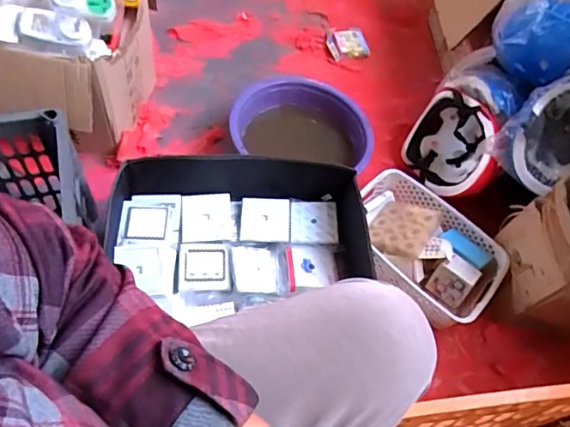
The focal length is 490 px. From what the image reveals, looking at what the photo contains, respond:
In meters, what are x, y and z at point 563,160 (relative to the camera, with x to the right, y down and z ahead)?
(0.539, -0.102, 0.938)

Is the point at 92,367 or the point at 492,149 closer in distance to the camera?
the point at 92,367

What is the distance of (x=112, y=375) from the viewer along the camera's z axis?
0.296 metres

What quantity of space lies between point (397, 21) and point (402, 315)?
4.027ft

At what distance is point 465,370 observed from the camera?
882 mm

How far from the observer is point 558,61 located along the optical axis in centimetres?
90.2

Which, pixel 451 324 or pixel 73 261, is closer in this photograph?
pixel 73 261

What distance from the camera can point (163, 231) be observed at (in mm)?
840

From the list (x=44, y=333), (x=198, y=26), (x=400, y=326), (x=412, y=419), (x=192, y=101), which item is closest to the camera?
(x=44, y=333)

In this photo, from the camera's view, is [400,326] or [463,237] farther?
[463,237]

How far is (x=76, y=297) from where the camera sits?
30.7 centimetres

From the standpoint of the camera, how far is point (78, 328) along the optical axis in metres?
0.302

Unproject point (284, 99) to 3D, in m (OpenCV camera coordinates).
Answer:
(-0.001, -0.253, 1.087)

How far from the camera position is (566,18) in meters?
0.866

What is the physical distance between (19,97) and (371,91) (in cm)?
81.0

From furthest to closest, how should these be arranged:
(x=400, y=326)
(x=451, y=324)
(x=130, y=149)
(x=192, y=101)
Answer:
(x=192, y=101) > (x=130, y=149) > (x=451, y=324) > (x=400, y=326)

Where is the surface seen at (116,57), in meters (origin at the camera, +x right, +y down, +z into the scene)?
(-0.305, -0.284, 0.891)

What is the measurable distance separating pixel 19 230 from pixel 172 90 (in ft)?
3.180

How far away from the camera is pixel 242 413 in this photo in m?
0.290

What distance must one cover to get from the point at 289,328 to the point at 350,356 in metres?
0.054

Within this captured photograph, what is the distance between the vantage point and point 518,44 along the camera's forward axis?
907mm

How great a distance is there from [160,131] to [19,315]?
87.8 cm

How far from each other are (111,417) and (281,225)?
1.983 ft
